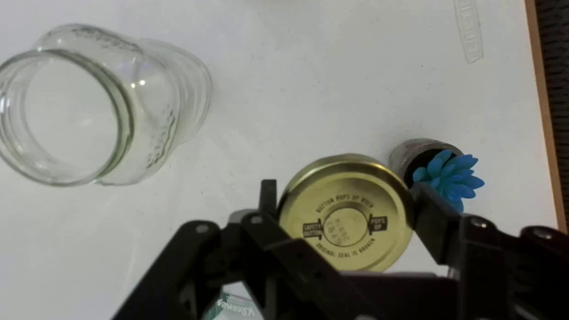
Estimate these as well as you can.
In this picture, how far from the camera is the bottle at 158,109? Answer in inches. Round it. Approx. 7 inches
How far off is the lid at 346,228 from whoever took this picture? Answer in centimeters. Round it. Approx. 15 centimeters
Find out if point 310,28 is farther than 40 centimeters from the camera No
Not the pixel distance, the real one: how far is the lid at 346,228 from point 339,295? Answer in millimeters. Approx. 76 millimeters
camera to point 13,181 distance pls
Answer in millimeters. Approx. 334 millimeters
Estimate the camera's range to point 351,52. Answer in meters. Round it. Approx. 0.31 meters
